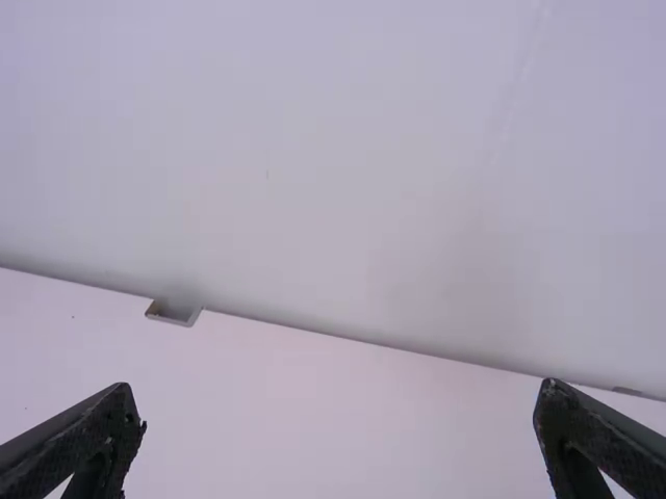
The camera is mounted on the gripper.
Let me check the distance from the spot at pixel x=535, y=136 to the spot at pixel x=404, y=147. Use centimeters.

11.1

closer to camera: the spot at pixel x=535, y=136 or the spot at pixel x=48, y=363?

spot at pixel x=535, y=136

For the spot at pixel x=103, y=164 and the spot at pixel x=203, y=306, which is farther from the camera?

spot at pixel x=203, y=306

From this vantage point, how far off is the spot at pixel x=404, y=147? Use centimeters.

37.2

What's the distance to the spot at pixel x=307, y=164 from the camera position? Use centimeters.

40.0

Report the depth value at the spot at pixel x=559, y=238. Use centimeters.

39.9

